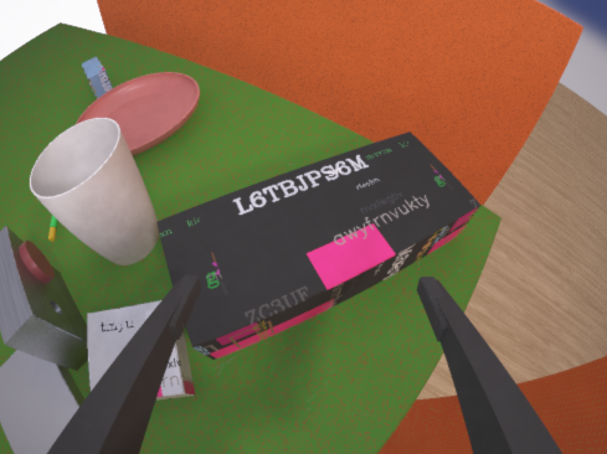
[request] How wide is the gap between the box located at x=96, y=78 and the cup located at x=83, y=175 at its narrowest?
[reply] 21.3 centimeters.
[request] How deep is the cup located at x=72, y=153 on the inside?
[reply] 9.0 centimeters.
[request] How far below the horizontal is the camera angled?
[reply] 57°.
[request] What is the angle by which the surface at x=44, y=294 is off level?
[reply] 90°.
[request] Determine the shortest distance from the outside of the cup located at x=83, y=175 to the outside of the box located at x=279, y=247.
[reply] 1.7 centimeters.
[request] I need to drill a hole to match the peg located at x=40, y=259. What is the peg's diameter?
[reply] 3.5 centimeters.
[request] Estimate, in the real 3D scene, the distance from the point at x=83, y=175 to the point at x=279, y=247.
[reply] 16.8 centimeters.
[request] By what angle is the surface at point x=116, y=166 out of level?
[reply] 89°.
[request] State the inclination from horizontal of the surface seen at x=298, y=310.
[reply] 90°.
